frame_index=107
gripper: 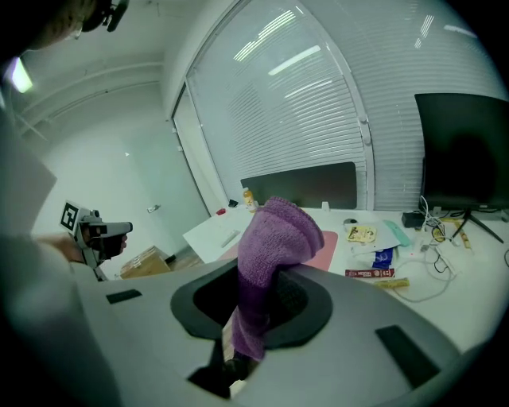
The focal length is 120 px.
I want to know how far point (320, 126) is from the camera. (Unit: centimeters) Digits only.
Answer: 47.1
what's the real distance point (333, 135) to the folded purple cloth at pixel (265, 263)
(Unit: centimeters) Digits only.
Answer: 61.3
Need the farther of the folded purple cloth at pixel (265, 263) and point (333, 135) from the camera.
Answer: point (333, 135)
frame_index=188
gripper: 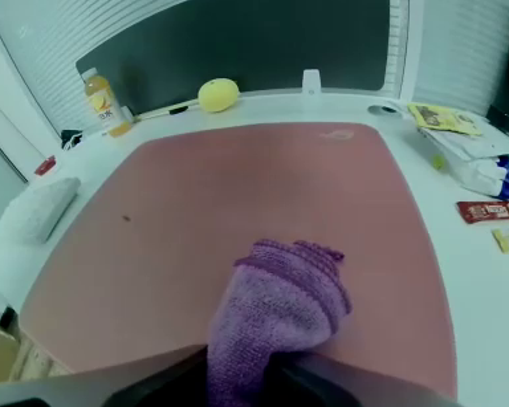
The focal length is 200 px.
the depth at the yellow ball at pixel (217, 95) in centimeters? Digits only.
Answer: 40.8
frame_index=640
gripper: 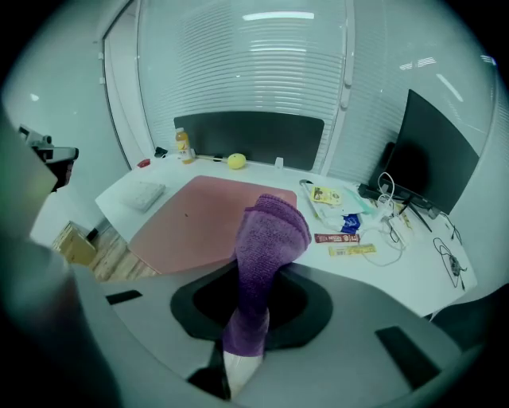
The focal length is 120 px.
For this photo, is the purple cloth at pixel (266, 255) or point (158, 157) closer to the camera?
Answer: purple cloth at pixel (266, 255)
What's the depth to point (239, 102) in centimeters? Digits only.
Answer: 45.5
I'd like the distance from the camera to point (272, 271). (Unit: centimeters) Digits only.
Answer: 8.4
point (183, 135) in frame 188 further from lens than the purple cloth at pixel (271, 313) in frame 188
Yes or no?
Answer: Yes
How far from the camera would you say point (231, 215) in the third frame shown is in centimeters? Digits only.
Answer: 34.6
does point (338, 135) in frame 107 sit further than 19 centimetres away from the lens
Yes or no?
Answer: Yes
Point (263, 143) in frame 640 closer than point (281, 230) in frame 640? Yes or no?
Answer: No
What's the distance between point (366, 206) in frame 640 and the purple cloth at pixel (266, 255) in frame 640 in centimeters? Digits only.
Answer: 43.2
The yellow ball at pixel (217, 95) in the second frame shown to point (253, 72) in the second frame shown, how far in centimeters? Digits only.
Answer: 11.1
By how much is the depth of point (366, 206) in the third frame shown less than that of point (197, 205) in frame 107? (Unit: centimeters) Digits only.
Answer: 170.1
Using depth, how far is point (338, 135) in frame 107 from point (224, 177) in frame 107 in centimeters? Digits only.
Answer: 103.9
